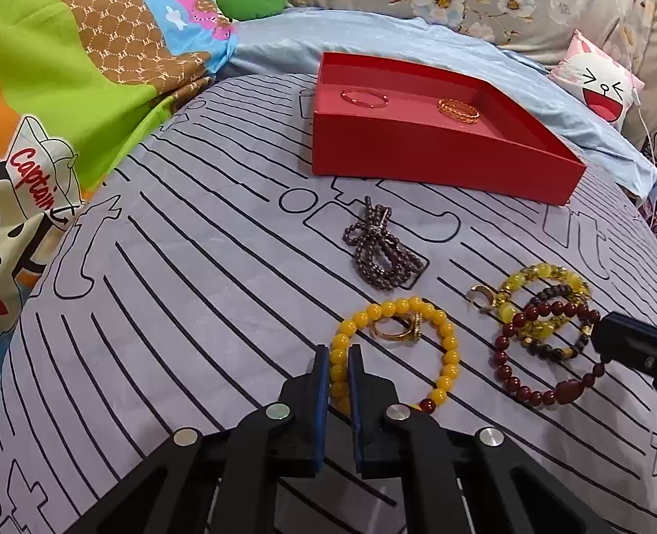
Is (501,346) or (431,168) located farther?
(431,168)

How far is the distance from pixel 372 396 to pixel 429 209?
0.482 ft

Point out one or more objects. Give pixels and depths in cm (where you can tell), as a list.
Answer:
- cat-face pillow [603,86]
- red tray [436,152]: 19.1 cm
- yellow bead bracelet [446,344]
- cartoon monkey quilt [43,103]

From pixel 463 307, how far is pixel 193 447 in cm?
14.2

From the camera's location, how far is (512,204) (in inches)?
8.38

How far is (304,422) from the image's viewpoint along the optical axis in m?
0.075

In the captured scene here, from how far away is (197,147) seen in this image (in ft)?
0.763

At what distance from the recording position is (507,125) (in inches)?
11.80

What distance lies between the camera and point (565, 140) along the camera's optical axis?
376 millimetres

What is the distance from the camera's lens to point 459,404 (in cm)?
11.7

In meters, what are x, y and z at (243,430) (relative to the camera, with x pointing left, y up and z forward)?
(0.022, -0.042, 0.068)

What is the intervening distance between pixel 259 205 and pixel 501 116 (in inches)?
13.09

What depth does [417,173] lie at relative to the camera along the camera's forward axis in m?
0.206

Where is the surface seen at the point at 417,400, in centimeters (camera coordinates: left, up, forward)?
(-3.9, -5.9, 11.9)

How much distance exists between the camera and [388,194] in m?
0.204

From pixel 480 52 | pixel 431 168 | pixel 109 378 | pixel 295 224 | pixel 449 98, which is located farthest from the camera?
pixel 480 52

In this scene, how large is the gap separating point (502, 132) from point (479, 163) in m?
0.185

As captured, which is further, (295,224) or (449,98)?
(449,98)
